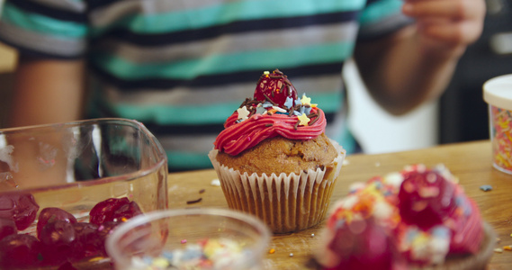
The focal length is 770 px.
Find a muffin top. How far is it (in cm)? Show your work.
Pixel: (282, 156)
Edge pixels: (220, 162), (336, 150)
Span in the image = sqrt((336 - 220)^2 + (162 - 150)^2) = 117 px
Physical span: about 6.3 cm
Depth = focal length * physical span / span in the image = 770 * 6.3 / 117 = 41.5 cm
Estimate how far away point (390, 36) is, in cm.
62.8
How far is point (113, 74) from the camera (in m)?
0.604
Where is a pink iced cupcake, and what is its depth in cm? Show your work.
Pixel: (277, 157)
Edge pixels: (263, 75), (291, 229)
Span in the image = sqrt((291 - 263)^2 + (229 - 75)^2) = 157 px
Physical span: about 8.6 cm
Depth = focal length * physical span / span in the image = 770 * 8.6 / 157 = 42.2 cm
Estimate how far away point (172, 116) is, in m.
0.592
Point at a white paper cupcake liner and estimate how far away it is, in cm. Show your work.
Pixel: (281, 193)
Edge pixels: (223, 190), (331, 193)
Span in the image = sqrt((331 - 223)^2 + (193 - 190)^2) = 108 px
Physical span: about 5.9 cm
Depth = focal length * physical span / span in the image = 770 * 5.9 / 108 = 42.1 cm
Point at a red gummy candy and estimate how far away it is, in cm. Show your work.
Pixel: (426, 199)
Edge pixels: (401, 216), (450, 182)
Span in the image = sqrt((450 - 401)^2 + (216 - 182)^2) = 60 px
Physical span: about 2.4 cm
Depth = focal length * physical span / span in the image = 770 * 2.4 / 60 = 30.8 cm
